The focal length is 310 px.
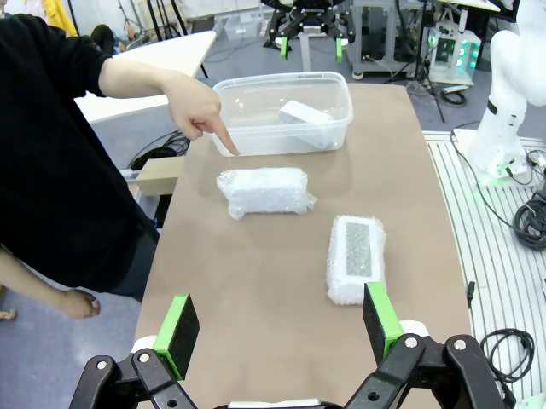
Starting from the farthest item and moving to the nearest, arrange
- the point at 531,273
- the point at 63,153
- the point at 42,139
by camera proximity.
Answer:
the point at 531,273 > the point at 63,153 > the point at 42,139

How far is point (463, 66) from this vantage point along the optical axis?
2.252 m

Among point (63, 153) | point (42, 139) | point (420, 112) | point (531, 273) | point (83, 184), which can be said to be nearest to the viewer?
point (42, 139)

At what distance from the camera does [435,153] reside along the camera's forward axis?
0.850 metres

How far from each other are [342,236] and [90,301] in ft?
1.887

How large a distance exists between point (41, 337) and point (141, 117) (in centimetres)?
195.1

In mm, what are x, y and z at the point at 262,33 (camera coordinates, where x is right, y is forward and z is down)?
(-165, 3158, -2015)

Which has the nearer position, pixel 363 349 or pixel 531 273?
pixel 363 349

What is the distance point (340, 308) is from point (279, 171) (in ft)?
0.889

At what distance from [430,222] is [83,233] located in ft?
2.276

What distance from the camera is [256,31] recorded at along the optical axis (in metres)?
3.172

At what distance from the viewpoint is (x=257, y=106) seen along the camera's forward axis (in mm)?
797

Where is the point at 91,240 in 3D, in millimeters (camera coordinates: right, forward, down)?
(-379, 556, 64)

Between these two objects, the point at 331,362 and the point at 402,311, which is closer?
the point at 331,362

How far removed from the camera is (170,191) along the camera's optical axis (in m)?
1.750

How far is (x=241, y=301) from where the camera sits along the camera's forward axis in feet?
1.716

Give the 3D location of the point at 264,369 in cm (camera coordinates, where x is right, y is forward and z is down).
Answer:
(-2.0, 45.1, 25.5)

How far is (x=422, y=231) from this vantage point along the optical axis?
22.07 inches

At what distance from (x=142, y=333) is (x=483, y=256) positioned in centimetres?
77.7

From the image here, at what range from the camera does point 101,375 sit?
81 mm

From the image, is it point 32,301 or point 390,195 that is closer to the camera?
point 390,195

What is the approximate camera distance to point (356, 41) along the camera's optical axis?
2.196 meters

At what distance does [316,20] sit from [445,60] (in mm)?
2465
